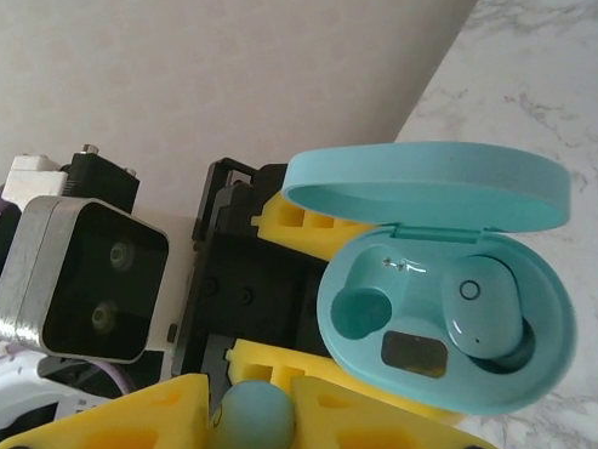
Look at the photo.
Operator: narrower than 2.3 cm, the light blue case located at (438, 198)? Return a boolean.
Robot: False
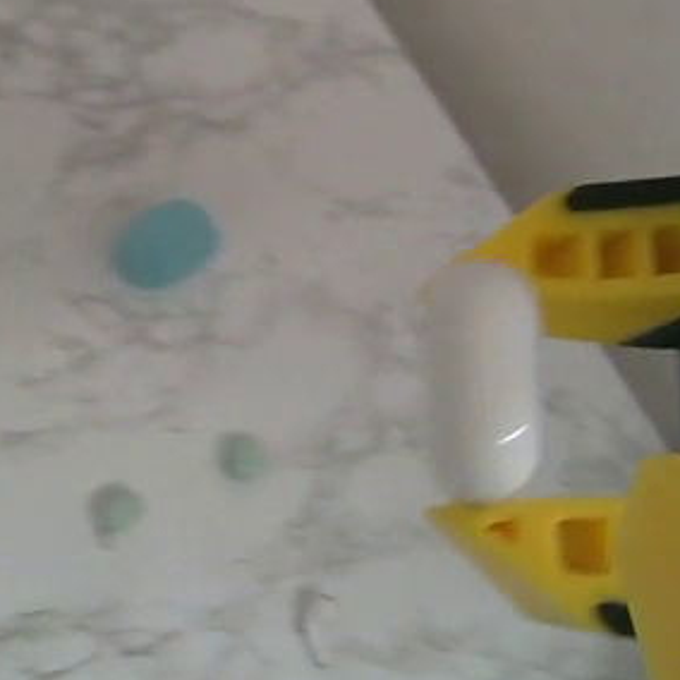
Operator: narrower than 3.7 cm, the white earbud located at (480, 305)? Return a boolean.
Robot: True
